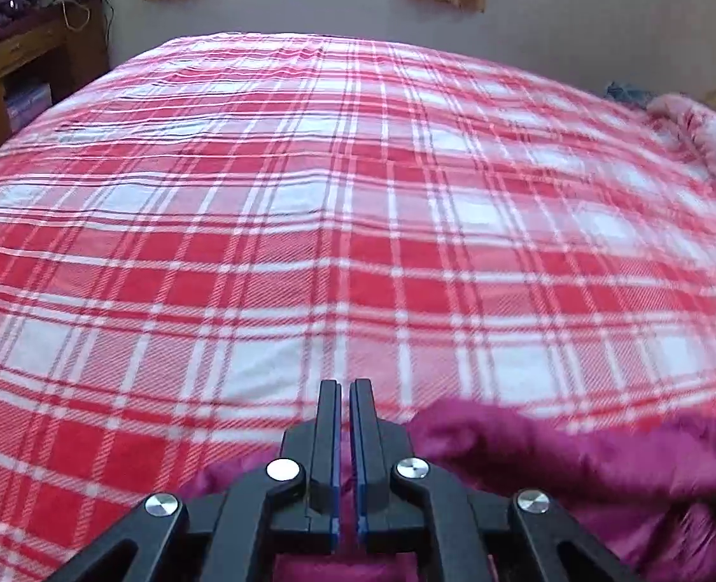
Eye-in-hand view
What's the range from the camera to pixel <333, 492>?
0.072 m
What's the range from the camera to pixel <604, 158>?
0.510 m
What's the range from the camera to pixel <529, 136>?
0.510 m
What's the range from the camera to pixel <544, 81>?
0.820 m
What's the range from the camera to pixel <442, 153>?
0.421 m
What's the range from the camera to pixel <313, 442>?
0.088 m
